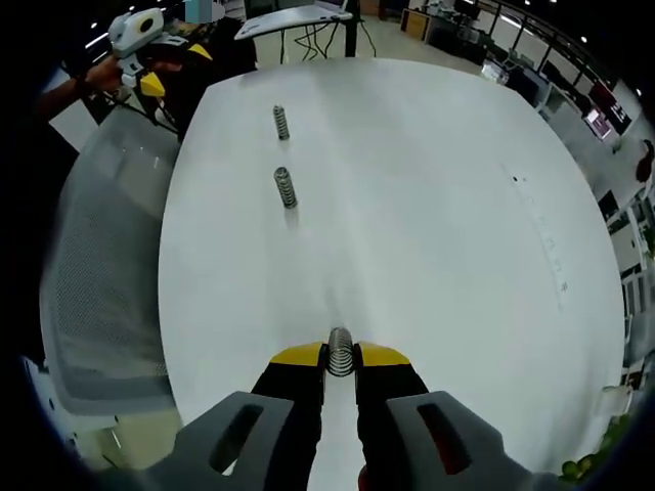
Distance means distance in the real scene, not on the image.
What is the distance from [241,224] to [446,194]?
26.4cm

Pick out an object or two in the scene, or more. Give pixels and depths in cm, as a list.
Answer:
- spring (340, 347): 11.5 cm

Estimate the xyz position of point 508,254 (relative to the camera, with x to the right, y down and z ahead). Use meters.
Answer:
(0.236, 0.006, 0.229)

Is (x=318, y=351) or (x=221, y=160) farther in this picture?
(x=221, y=160)

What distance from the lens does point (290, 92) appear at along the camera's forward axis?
34.3 centimetres

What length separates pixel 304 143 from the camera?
0.930ft

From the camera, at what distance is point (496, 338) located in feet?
0.627

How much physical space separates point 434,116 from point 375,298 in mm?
357

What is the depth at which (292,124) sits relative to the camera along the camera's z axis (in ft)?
0.987

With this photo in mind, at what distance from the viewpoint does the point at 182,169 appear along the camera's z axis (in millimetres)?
273

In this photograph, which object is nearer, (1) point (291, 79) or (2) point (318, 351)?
(2) point (318, 351)

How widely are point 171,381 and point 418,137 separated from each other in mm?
489

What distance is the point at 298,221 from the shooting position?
238 millimetres

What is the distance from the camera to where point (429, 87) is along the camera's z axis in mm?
375

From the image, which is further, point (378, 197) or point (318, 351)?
point (378, 197)

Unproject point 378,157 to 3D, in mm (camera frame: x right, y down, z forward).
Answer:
(58, -129, 276)

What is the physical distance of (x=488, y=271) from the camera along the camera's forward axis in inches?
8.67

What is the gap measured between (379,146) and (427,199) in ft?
0.346
